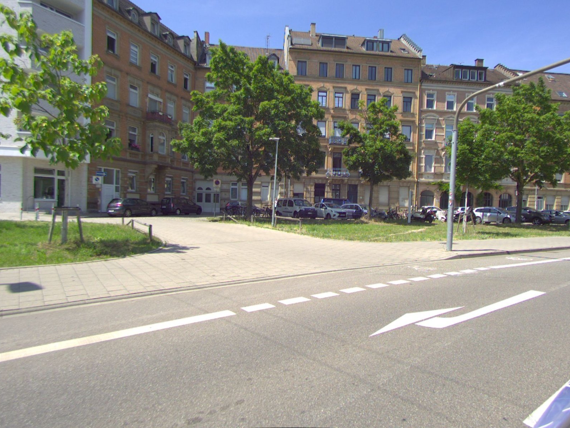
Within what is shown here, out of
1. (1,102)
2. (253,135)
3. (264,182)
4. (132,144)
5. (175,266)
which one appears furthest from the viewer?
(264,182)

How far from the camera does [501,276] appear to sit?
806 cm

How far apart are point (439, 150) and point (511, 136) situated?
60.3ft

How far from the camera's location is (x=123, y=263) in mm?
8205

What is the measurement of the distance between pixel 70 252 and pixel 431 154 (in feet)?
135

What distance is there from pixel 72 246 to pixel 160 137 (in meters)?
25.9

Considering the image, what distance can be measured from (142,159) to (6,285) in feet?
94.6

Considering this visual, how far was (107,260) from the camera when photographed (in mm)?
8440

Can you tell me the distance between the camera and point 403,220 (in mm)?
27251

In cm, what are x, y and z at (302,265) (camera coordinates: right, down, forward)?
(44, 125, 893)

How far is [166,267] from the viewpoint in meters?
8.01

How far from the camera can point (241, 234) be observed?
15.1 m

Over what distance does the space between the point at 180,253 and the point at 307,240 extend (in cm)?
533

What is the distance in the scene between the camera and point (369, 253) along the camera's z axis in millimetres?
11264

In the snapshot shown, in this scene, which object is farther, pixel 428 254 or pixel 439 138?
pixel 439 138

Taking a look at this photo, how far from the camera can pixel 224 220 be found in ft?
79.5

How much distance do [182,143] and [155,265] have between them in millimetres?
16617

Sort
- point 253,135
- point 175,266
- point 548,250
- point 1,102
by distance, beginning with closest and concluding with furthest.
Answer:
point 175,266 < point 1,102 < point 548,250 < point 253,135

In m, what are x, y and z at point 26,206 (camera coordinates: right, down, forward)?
(-18.18, -0.53, 25.39)

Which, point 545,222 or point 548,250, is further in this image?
point 545,222

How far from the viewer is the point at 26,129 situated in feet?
28.0

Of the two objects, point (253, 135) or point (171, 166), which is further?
point (171, 166)

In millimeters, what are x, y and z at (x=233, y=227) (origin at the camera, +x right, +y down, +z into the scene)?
(-2620, 677, 18127)
